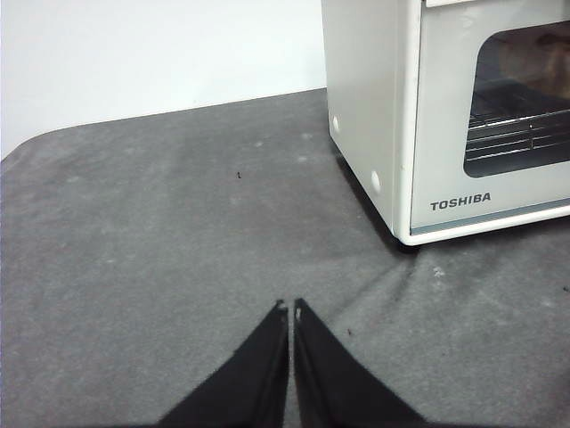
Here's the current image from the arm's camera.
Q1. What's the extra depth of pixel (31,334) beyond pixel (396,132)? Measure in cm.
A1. Around 4.6 centimeters, I think.

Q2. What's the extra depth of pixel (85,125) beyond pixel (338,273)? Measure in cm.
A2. Around 37.4 centimeters, I think.

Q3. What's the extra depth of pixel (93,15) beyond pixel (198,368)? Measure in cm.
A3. Around 34.7 centimeters, I think.

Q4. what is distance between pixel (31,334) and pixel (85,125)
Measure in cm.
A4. I get 48.2 centimeters.

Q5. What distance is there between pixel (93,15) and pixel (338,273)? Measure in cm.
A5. About 55.1 centimeters.

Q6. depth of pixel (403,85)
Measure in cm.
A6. The depth is 22.4 centimeters.

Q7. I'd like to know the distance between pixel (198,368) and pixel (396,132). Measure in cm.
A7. Approximately 18.7 centimeters.

